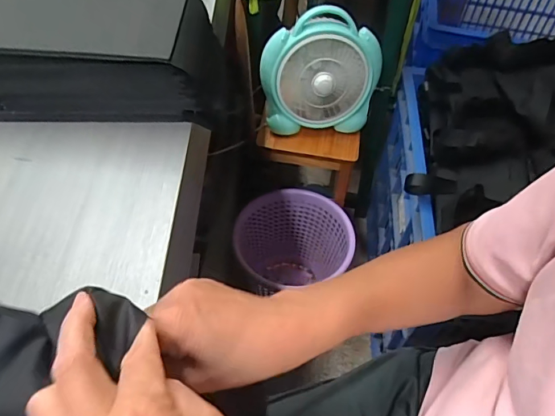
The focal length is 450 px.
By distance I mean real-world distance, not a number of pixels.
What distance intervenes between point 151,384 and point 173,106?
38.5 cm

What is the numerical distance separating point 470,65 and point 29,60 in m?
0.79

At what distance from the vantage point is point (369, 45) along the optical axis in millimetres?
865

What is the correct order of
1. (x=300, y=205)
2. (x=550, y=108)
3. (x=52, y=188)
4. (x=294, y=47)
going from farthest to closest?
(x=300, y=205)
(x=294, y=47)
(x=550, y=108)
(x=52, y=188)

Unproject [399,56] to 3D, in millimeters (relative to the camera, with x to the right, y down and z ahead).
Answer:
(411, -505, 1516)

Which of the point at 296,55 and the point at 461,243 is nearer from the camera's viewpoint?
the point at 461,243

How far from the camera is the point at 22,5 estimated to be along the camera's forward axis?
0.50 m

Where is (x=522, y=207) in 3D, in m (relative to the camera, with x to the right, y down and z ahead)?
(0.183, 0.000, 0.326)

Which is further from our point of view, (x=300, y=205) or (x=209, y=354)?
(x=300, y=205)

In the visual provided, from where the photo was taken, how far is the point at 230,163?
3.268 feet

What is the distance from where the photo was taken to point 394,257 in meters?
0.38

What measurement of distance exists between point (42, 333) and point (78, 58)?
320 millimetres

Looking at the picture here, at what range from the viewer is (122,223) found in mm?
457

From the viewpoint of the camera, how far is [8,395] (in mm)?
236

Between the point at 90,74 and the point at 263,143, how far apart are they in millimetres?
507

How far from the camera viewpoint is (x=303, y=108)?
0.99 meters

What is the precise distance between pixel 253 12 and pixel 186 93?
1.698 ft

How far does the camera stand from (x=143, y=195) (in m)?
0.48

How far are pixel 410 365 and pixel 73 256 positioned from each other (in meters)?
0.35

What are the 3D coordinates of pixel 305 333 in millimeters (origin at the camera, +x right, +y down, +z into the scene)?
(19, 84, 292)

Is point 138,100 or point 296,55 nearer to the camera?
point 138,100

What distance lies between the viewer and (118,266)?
423mm

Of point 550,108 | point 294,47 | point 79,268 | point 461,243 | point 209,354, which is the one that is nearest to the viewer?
point 209,354
